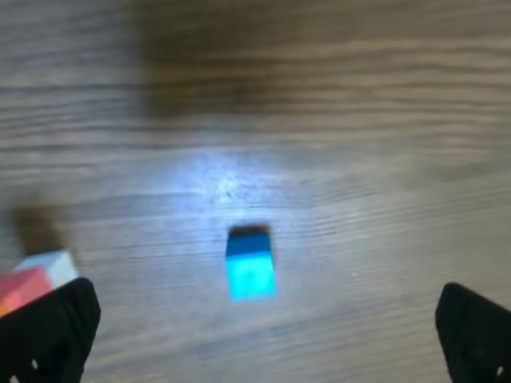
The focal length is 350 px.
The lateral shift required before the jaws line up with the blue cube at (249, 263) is 1.6 centimetres left.
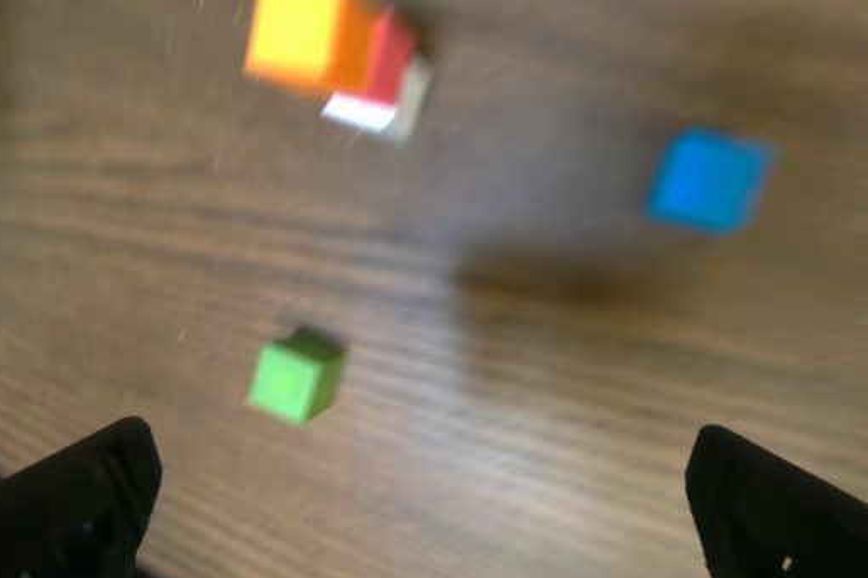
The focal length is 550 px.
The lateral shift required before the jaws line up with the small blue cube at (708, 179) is 8.5 centimetres right.
